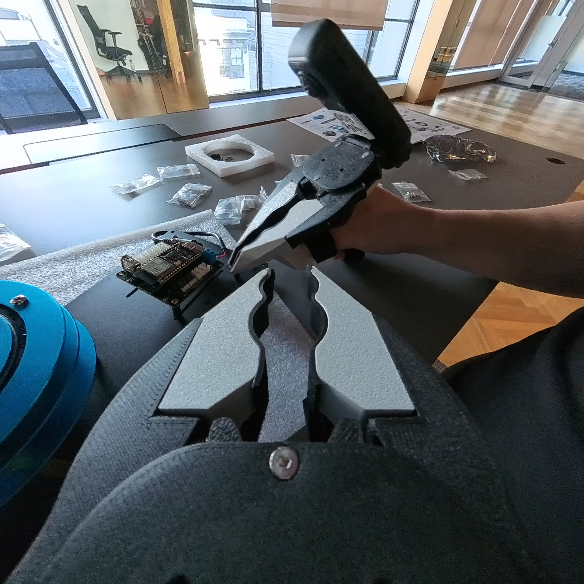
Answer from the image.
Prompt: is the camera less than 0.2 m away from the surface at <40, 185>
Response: no

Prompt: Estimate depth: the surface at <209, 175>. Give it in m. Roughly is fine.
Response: 0.41

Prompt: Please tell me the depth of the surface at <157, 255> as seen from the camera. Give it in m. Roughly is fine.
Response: 0.21

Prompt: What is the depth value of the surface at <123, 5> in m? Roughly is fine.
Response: 1.93

